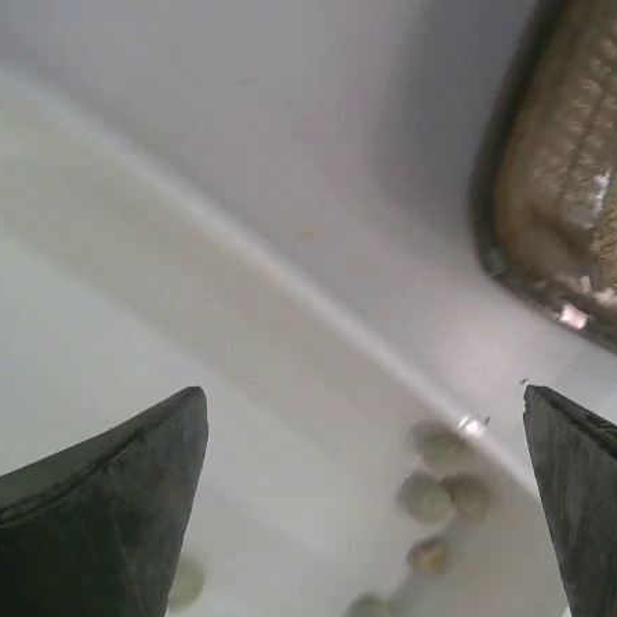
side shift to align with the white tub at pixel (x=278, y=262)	left 5.4 centimetres
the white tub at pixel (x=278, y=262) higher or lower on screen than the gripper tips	higher
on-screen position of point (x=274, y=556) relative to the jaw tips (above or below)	below
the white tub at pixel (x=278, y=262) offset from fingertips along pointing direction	15.8 centimetres
